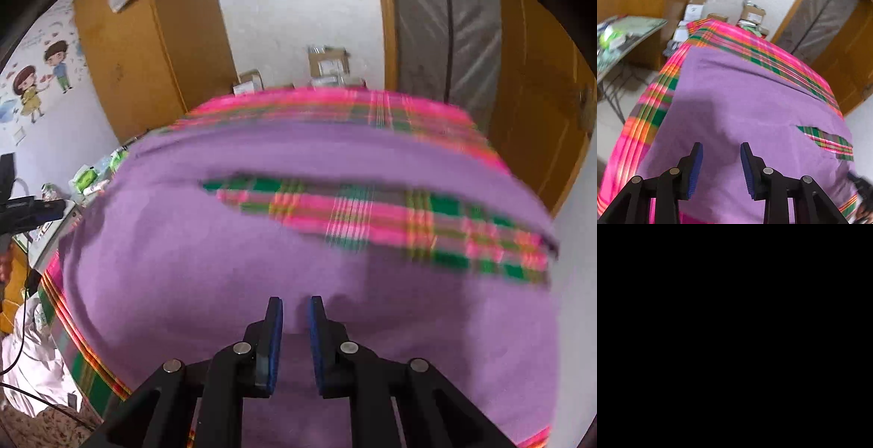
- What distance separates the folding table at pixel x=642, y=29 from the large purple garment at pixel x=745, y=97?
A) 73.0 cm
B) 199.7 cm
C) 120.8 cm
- A
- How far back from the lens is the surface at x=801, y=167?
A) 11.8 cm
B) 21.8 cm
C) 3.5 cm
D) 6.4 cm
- B
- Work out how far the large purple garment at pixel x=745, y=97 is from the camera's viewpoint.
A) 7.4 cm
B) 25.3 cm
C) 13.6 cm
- B
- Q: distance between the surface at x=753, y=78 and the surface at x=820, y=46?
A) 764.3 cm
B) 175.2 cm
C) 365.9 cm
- B
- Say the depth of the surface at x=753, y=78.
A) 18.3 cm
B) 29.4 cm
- B
